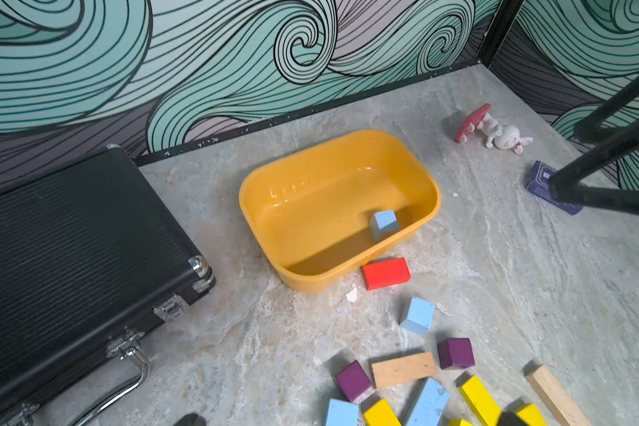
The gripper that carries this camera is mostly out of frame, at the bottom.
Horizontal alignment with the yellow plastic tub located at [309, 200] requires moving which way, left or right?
left
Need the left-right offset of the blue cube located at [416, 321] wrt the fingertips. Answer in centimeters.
right: 8.0cm
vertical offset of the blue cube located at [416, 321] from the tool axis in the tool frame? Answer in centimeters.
down: 13.2cm
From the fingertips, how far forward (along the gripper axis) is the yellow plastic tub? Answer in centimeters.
35.9cm
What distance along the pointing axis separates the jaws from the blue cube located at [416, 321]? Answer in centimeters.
21.4cm
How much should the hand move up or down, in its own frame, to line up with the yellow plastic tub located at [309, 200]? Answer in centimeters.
down: 3.8cm
